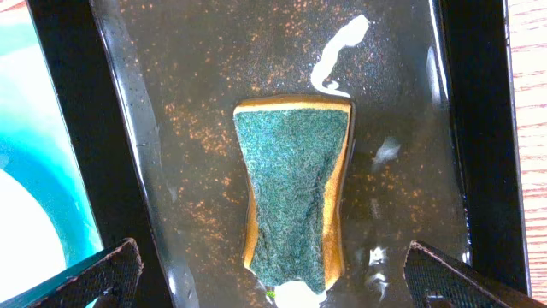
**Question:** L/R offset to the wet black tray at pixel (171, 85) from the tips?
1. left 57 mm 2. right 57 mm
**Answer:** 1

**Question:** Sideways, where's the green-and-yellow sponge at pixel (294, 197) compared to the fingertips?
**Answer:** right 11 mm

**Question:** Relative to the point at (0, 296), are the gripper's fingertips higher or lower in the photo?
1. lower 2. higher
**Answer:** 2

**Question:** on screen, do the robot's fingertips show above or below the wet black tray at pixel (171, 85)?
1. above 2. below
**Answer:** 2

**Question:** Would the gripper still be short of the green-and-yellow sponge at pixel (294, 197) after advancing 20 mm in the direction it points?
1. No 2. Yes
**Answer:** 2

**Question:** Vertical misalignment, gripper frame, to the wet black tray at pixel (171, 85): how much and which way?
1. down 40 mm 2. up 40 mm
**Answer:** 2

